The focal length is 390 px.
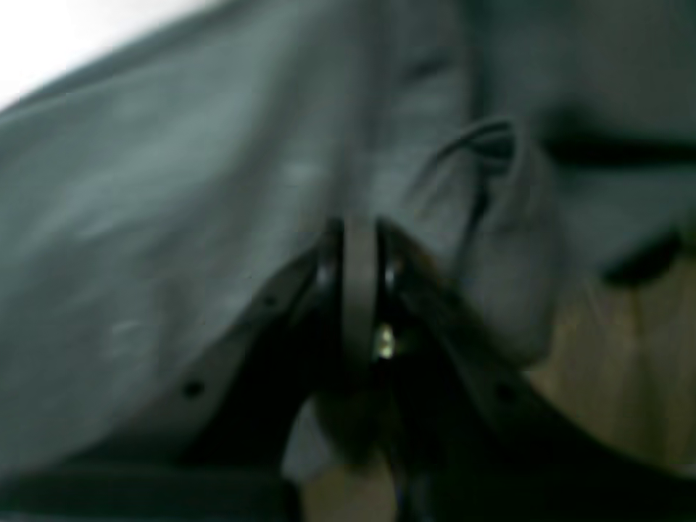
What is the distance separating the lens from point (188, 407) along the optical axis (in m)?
0.060

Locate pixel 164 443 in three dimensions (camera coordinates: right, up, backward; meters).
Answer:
(-0.025, -0.025, -0.053)

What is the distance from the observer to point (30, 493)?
39mm

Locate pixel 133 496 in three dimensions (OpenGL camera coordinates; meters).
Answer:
(-0.021, -0.023, -0.039)

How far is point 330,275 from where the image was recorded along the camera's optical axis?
0.094 metres

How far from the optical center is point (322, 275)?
9.4 centimetres

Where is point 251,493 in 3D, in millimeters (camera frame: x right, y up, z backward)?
(-10, -23, -39)

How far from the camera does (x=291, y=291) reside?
0.089 m

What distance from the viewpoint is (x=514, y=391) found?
63 millimetres

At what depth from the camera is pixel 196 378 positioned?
6.5 centimetres

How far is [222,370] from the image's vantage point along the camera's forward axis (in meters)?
0.067

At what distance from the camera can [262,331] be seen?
0.076 m
